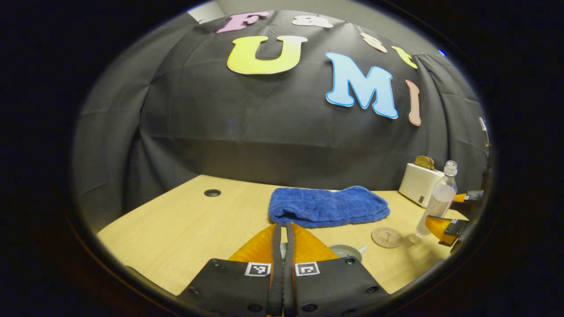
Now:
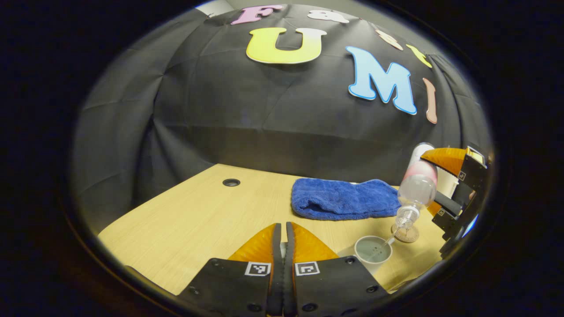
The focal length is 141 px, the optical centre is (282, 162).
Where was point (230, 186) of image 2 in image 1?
[211, 196]
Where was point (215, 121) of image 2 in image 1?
[197, 133]
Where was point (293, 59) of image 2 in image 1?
[271, 69]
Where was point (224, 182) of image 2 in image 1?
[205, 192]
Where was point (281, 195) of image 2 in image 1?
[259, 204]
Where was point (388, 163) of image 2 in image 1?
[369, 168]
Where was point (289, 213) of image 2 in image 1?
[266, 222]
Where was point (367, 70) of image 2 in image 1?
[346, 76]
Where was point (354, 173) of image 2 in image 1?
[333, 181]
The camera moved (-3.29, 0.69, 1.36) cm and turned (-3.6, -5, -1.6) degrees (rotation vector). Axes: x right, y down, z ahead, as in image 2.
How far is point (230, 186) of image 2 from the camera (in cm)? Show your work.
Same point in image 1: (211, 196)
Lens distortion: too large to triangulate
Depth ~ 40.8 cm
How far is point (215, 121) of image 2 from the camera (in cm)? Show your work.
Same point in image 1: (197, 133)
Lens distortion: too large to triangulate
Depth ~ 49.2 cm
